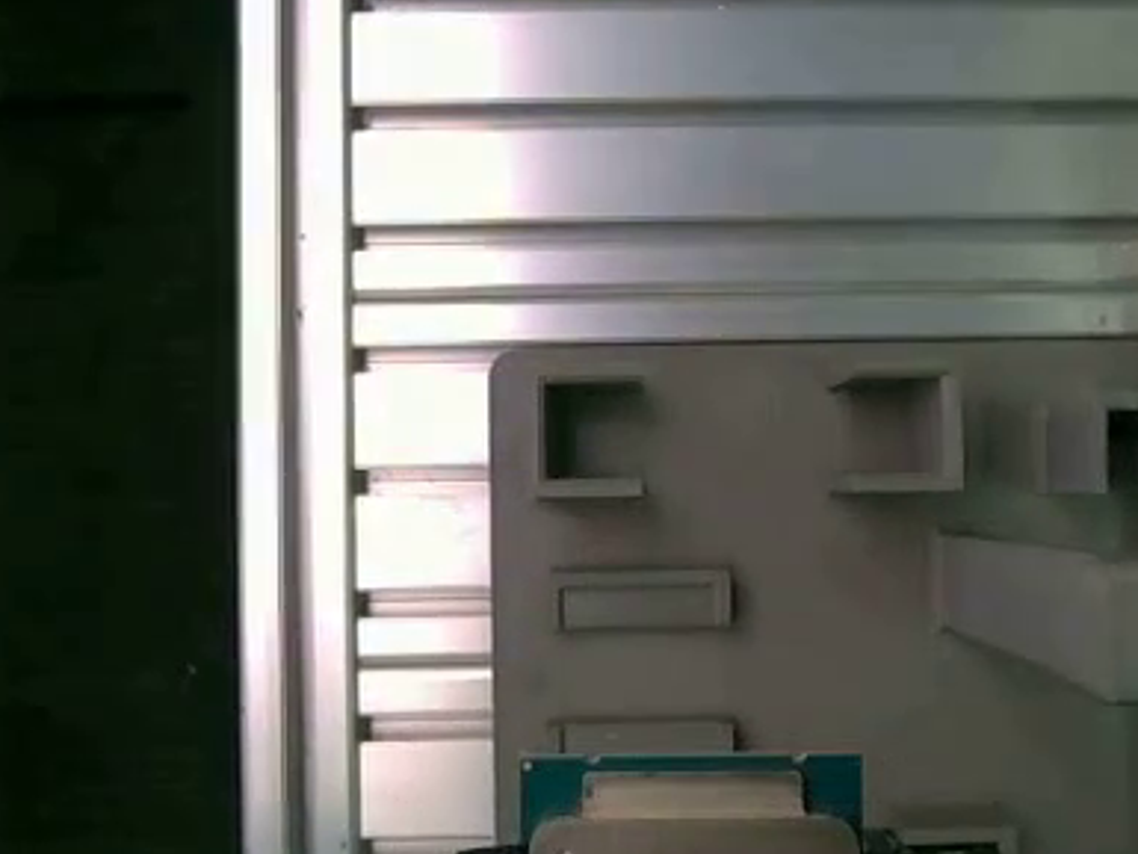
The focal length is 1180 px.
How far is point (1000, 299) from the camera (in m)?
0.39
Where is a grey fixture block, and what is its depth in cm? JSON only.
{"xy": [1133, 630], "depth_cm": 23.9}
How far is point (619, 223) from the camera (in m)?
0.39
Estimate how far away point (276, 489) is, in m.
0.38
